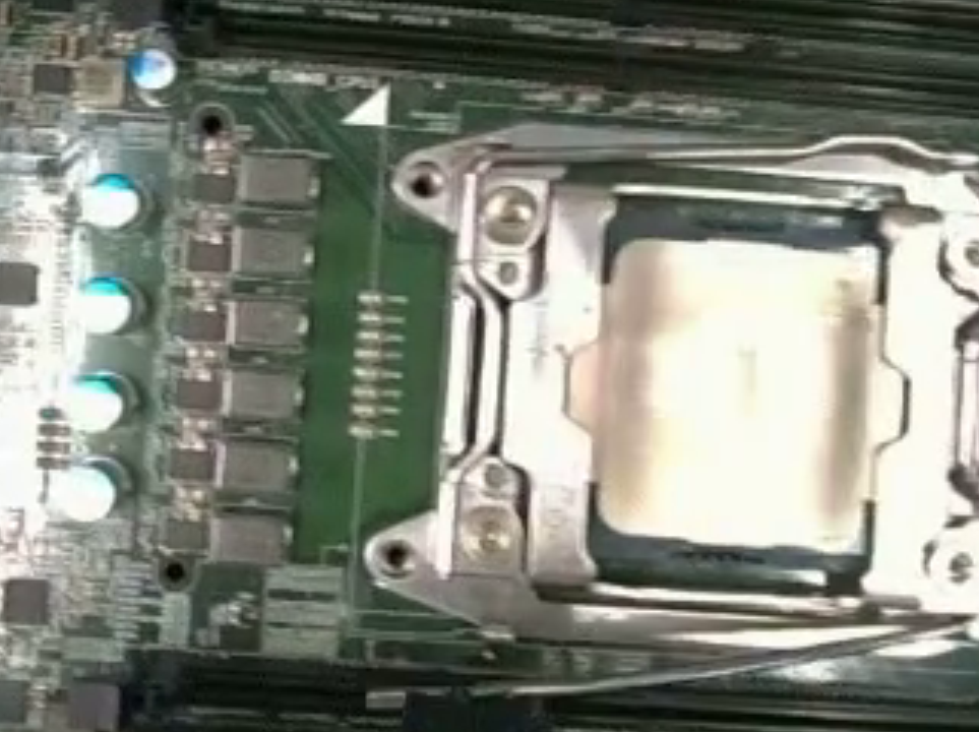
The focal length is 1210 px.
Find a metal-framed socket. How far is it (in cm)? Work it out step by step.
Pixel: (477, 379)
Edge pixels: (704, 647), (729, 148)
Size in pixels = √((729 - 704)² + (647 - 148)²) = 500 px
Physical size ≈ 7.5 cm
Distance from the camera = focal length × physical size / size in pixels = 1210 × 7.5 / 500 = 18.1 cm
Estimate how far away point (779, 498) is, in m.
0.175
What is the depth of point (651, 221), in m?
0.180
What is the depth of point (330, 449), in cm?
18.1
